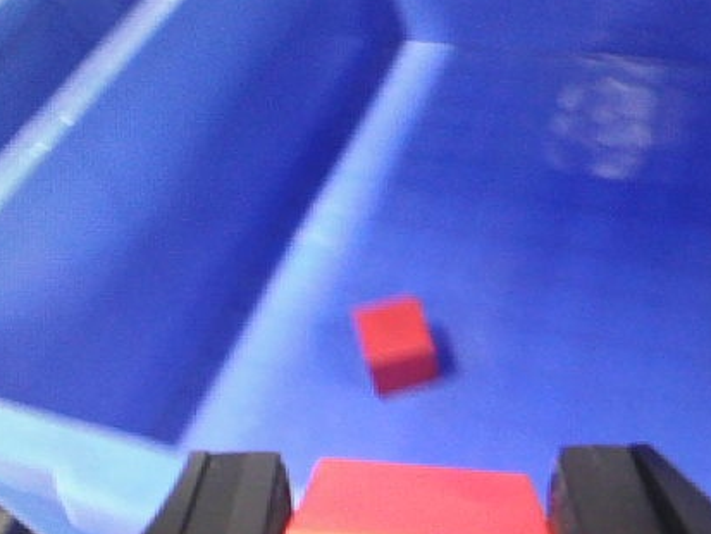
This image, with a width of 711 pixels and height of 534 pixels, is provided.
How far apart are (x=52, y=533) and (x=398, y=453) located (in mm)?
162

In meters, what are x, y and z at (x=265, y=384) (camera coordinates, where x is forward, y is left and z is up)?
(0.479, 0.050, -0.066)

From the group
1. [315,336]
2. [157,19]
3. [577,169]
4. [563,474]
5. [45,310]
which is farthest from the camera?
[577,169]

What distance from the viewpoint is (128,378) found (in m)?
0.459

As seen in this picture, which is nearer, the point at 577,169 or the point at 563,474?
the point at 563,474

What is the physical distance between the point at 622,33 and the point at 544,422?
30.8cm

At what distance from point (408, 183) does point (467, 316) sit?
0.395 ft

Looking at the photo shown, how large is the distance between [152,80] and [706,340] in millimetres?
317

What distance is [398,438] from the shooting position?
1.438 ft

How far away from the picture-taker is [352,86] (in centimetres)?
63.6

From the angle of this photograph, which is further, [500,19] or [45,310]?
[500,19]

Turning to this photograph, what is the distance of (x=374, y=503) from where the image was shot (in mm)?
107

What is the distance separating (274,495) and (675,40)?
22.12 inches

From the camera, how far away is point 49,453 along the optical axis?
0.274m

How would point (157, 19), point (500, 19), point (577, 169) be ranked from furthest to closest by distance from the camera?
point (500, 19) → point (577, 169) → point (157, 19)

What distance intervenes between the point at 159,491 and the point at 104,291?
0.633 ft

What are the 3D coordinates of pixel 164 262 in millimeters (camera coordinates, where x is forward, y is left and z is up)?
(471, 103, 2)

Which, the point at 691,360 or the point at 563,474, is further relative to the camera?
the point at 691,360

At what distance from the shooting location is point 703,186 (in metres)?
0.511

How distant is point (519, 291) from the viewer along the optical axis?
1.606ft

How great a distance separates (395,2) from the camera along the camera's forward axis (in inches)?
25.67

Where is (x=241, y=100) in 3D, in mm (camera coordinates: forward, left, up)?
(514, 67, 99)

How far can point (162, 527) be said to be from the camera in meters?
0.095
